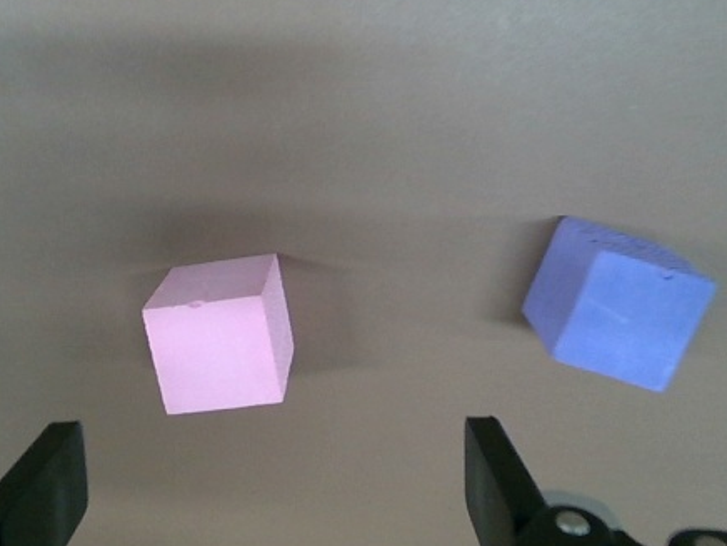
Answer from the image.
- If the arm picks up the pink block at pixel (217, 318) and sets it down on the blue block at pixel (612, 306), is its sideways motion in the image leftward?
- no
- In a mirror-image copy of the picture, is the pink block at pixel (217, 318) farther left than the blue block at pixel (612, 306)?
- no
